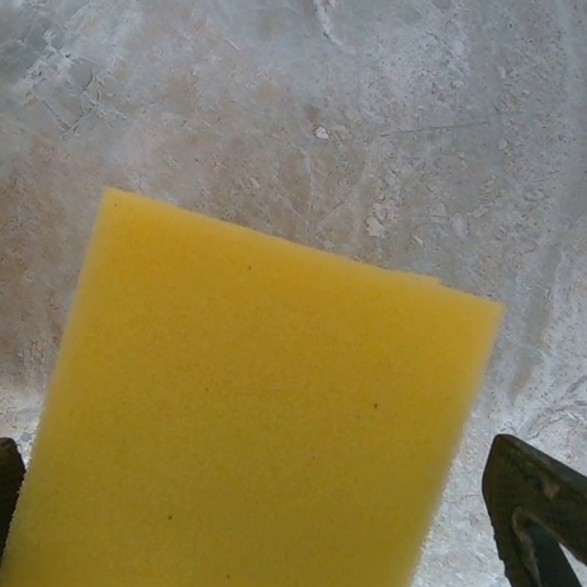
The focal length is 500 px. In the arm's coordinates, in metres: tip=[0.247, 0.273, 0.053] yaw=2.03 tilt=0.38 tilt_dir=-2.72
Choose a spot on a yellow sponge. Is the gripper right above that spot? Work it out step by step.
Yellow sponge: at (252, 411)
Spot straight below the gripper: (255, 464)
Offset right in the picture ≈ -0.001 m
Offset up in the picture ≈ 0.016 m
Picture right, in the arm's axes = (cos(yaw), sin(yaw)) = (cos(2.03), sin(2.03)) = (-0.443, 0.896)
Picture up, in the arm's axes = (-sin(yaw), cos(yaw)) = (-0.896, -0.443)
Move = offset right × picture right + offset up × picture up = -0.001 × (-0.443, 0.896) + 0.016 × (-0.896, -0.443) = (-0.014, -0.008) m
New position = tip + move = (0.247, 0.273) + (-0.014, -0.008) = (0.233, 0.265) m
Length of the move = √((-0.014)² + (-0.008)²) = 0.016 m
Lined up (within 0.02 m)? 0.016 < 0.02, so yes
